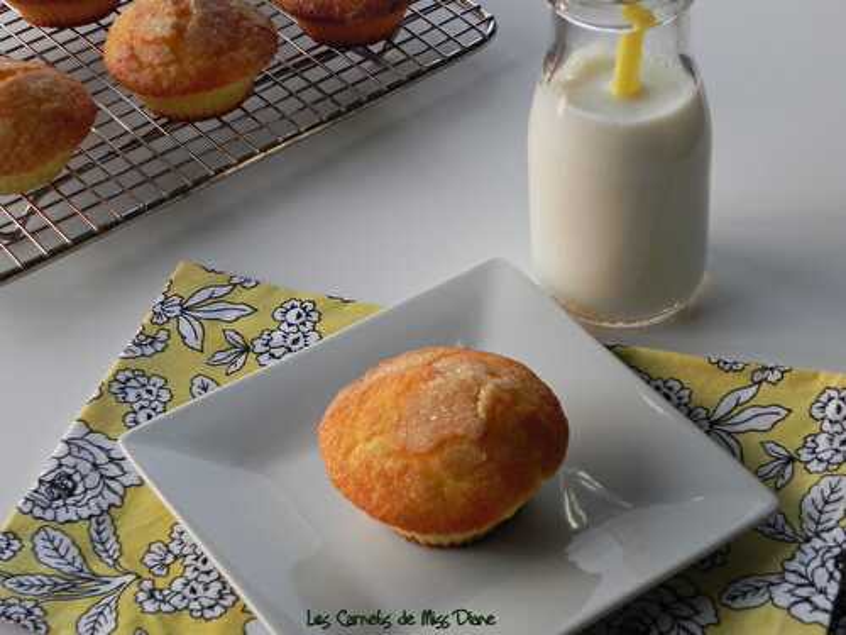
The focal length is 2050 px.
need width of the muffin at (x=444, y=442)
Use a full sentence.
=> The muffin at (x=444, y=442) is approximately 7.4 centimeters in width.
